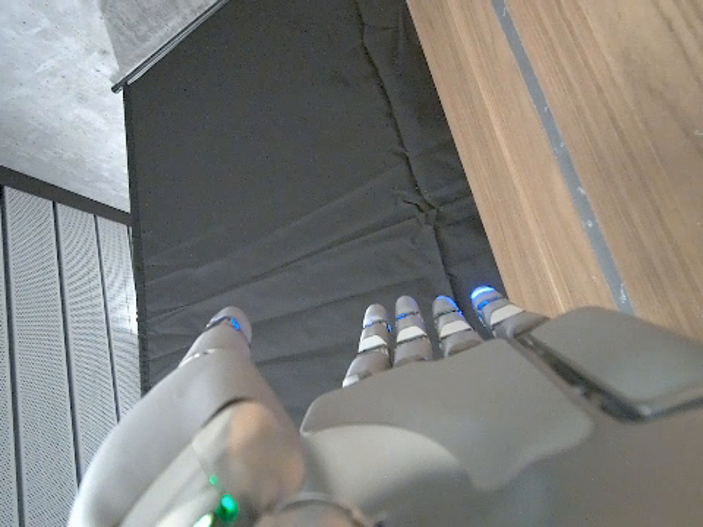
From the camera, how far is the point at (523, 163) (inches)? Around 13 in.
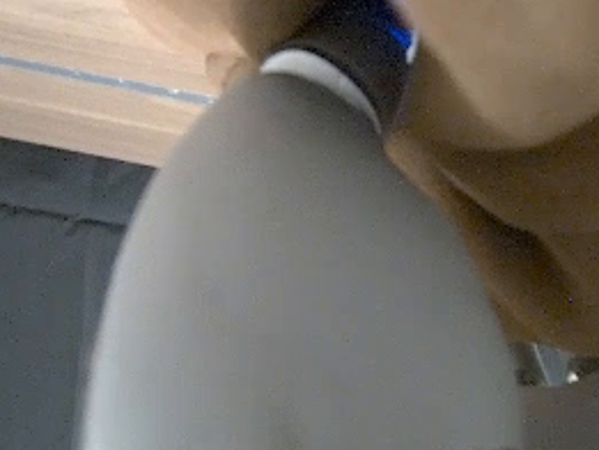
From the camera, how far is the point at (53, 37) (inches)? Around 12 in.
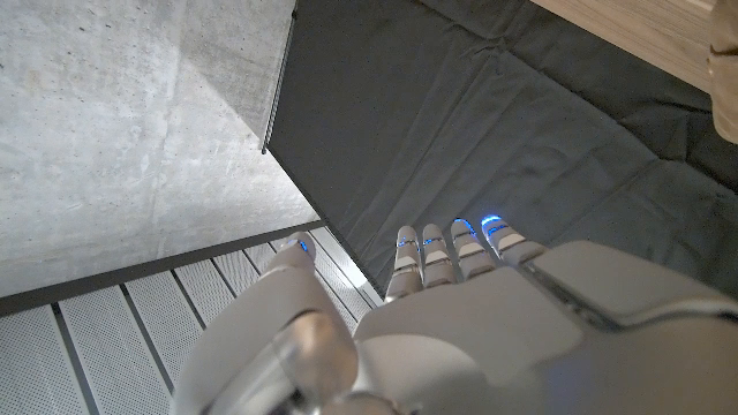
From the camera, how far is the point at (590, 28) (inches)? Around 18 in.
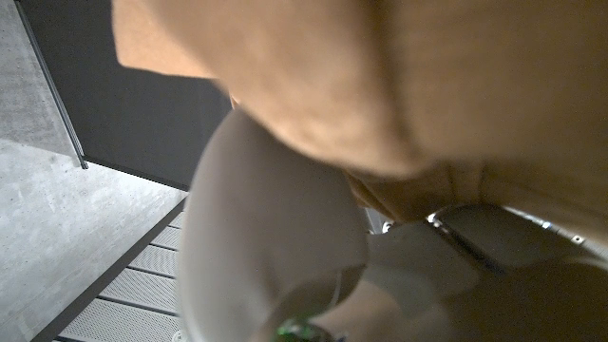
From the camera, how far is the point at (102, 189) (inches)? Around 44 in.
